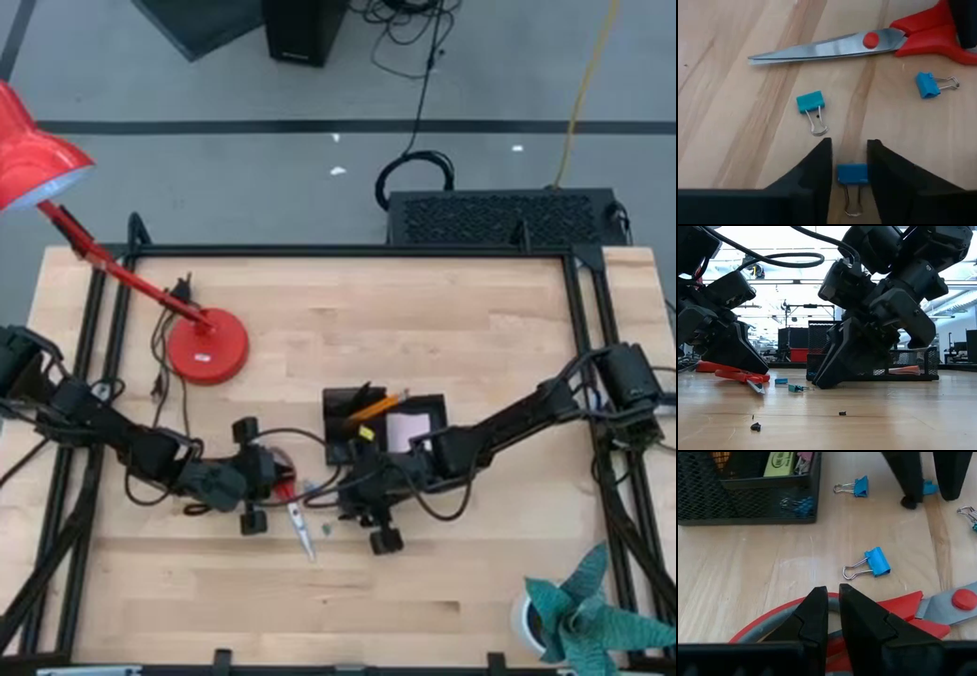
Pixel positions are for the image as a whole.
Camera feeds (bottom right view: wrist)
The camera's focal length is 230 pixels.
* **sideways offset of the scissors at pixel (949, 602) from fingertips:** 0.059 metres right
* **required vertical TCP shift to the scissors at pixel (949, 602), wrist frame:** 0.006 metres down
